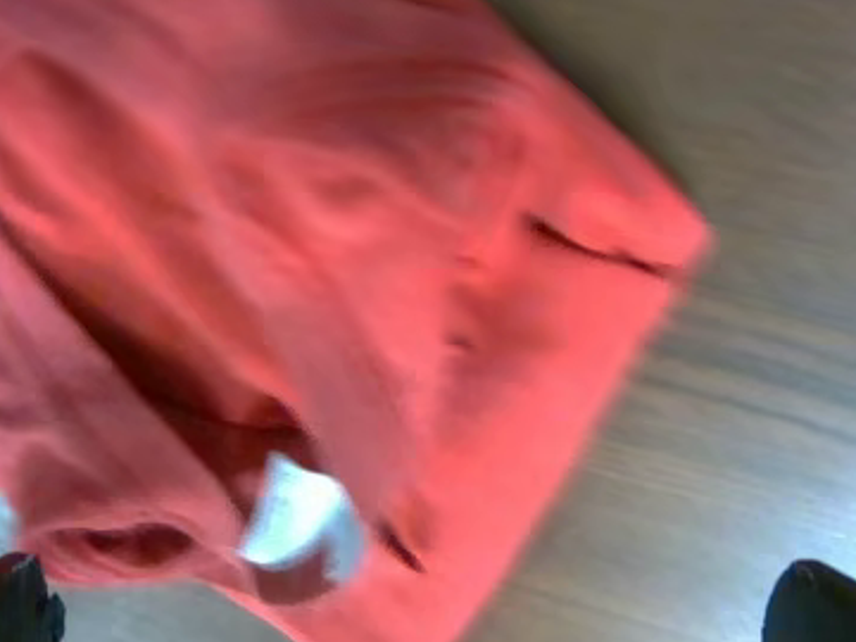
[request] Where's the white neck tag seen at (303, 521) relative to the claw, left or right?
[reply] left
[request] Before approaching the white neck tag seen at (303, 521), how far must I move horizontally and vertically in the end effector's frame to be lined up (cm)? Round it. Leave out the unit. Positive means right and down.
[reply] [-3, 6]
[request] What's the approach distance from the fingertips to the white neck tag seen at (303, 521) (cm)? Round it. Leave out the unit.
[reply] 9
